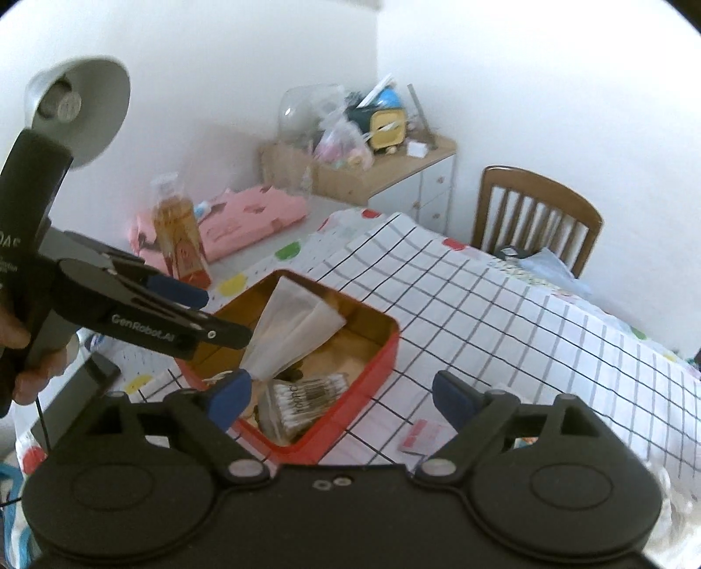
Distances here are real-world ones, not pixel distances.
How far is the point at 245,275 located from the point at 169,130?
1.381 ft

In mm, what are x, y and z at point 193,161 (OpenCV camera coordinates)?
(-359, -330, 675)

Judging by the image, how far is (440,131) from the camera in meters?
1.060

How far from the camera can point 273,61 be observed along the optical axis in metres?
0.704

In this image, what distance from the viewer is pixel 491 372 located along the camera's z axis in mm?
357

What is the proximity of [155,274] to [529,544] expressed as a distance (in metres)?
0.245

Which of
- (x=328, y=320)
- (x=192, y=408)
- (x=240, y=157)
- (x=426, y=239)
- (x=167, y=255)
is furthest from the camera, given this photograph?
(x=240, y=157)

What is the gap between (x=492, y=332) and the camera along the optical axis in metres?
0.405

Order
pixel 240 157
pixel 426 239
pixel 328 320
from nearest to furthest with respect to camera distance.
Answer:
1. pixel 328 320
2. pixel 426 239
3. pixel 240 157

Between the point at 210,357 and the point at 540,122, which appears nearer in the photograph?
the point at 210,357

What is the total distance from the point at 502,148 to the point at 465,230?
1.236 feet

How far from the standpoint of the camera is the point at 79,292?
11.0 cm

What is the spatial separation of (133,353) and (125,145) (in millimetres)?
456

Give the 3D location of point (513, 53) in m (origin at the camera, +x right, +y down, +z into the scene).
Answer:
(0.554, -0.798, 0.724)

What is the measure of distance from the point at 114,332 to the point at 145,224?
57.9 centimetres

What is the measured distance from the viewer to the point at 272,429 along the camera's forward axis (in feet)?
0.894

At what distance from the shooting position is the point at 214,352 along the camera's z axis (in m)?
0.368

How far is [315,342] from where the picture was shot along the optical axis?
347 mm

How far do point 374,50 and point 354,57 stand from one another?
13.4 cm

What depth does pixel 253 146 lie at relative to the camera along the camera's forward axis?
796 millimetres

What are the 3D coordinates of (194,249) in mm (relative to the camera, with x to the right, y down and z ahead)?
(-218, -72, 440)

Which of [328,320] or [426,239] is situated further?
[426,239]

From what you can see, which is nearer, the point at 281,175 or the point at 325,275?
the point at 325,275
